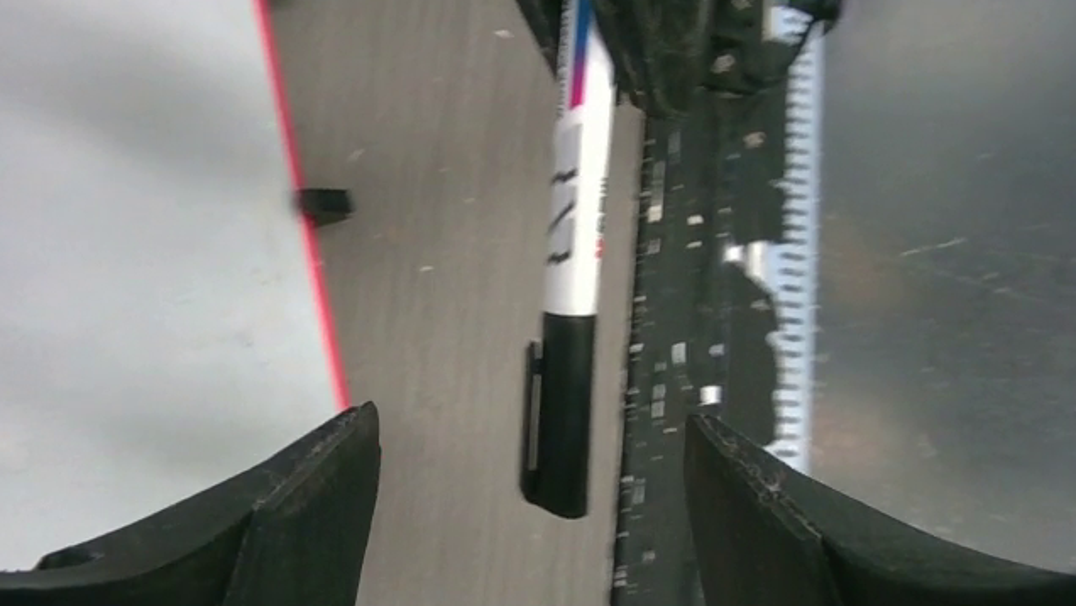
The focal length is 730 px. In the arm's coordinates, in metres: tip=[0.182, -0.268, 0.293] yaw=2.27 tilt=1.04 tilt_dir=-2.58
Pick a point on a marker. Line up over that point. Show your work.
Marker: at (559, 358)
Spot straight below the gripper: (528, 425)
Error right in the picture: about 0.002 m
Error up in the picture: about 0.012 m
Picture right, in the arm's axes = (cos(yaw), sin(yaw)) = (cos(2.27), sin(2.27)) = (-0.644, 0.765)
Picture up, in the arm's axes = (-sin(yaw), cos(yaw)) = (-0.765, -0.644)
Move = error right * picture right + error up * picture up = 0.002 * (-0.644, 0.765) + 0.012 * (-0.765, -0.644) = (-0.010, -0.006) m
Goal = tip + move = (0.182, -0.268) + (-0.010, -0.006) = (0.172, -0.274) m
Distance to move = sqrt((-0.010)^2 + (-0.006)^2) = 0.012 m
Lined up before moving (within 0.02 m)? 0.012 < 0.02, so yes
